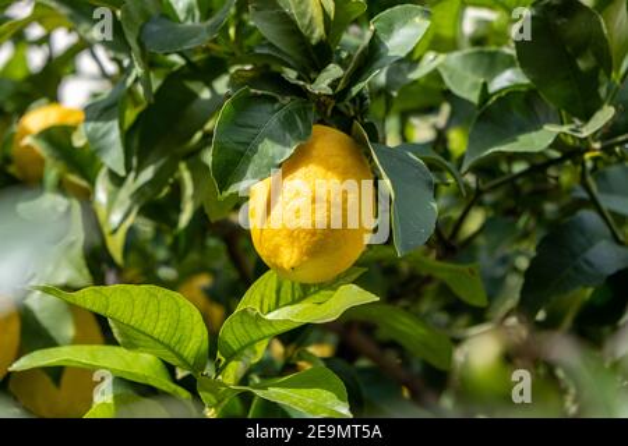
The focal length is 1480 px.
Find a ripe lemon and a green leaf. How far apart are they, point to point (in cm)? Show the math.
Ripe lemon: pixel (313, 212), depth ≈ 72.9 cm
Green leaf: pixel (108, 363), depth ≈ 76.6 cm
Offset across the image ≈ 13.2 cm
Depth offset = 76.6 - 72.9 = 3.7 cm
Total distance = √(offset across the image² + depth offset²) = √(13.2² + 3.7²) = 13.7 cm
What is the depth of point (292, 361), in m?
0.91
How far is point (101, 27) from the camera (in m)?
0.86
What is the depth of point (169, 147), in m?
0.88
